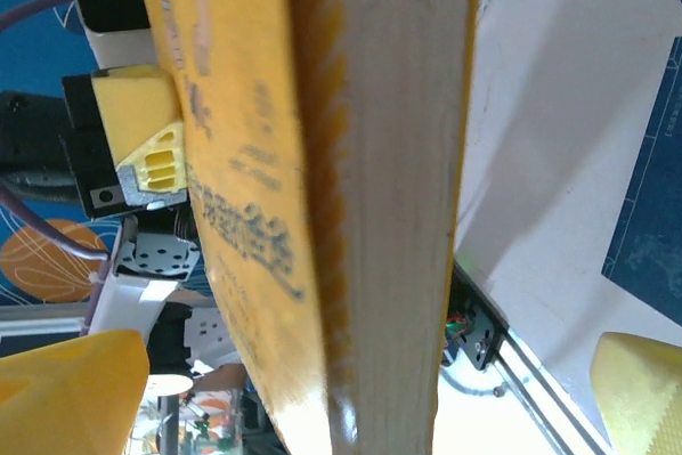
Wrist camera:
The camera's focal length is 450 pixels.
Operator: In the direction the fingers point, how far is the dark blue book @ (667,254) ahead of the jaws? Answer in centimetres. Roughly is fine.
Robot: Around 18 cm to go.
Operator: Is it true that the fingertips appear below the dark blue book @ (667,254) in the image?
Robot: Yes.
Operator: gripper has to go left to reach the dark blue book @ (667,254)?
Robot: No
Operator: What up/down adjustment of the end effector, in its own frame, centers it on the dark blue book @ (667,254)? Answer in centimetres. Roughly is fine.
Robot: It's 10 cm down in the gripper's frame.
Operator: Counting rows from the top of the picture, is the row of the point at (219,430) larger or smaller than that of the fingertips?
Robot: The row number is larger for the point at (219,430).
